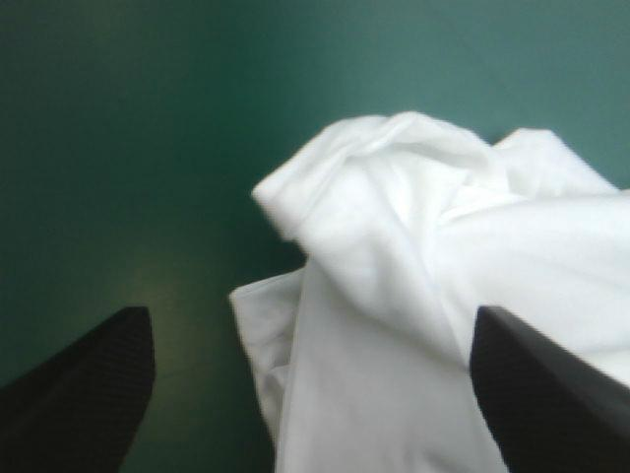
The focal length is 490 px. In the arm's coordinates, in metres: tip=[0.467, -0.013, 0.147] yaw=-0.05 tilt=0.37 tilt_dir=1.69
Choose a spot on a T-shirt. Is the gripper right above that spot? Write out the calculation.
T-shirt: at (413, 295)
Where the gripper would land: (325, 302)
Gap right in the image ≈ 0.028 m
Gap up in the image ≈ 0.004 m
Image right, in the arm's axes = (cos(yaw), sin(yaw)) = (cos(-0.05), sin(-0.05)) = (0.999, -0.050)
Image up, in the arm's axes = (-sin(yaw), cos(yaw)) = (0.050, 0.999)
Move = gap right × image right + gap up × image up = 0.028 × (0.999, -0.050) + 0.004 × (0.050, 0.999) = (0.028, 0.003) m
Goal = tip + move = (0.467, -0.013) + (0.028, 0.003) = (0.495, -0.010) m
Distance to move = √(0.028² + 0.003²) = 0.028 m
Lined up (within 0.02 m)? 0.028 ≥ 0.02, so no
